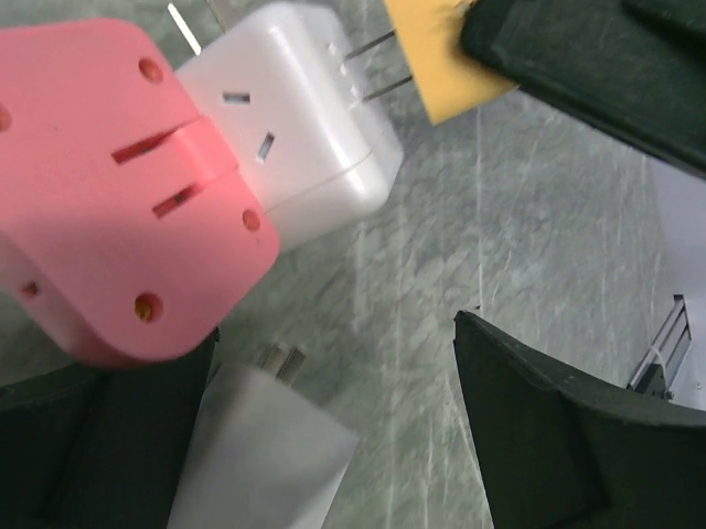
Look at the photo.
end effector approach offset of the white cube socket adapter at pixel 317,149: 1.1 centimeters
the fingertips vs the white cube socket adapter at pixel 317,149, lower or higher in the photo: lower
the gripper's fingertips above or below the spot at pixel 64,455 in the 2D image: above
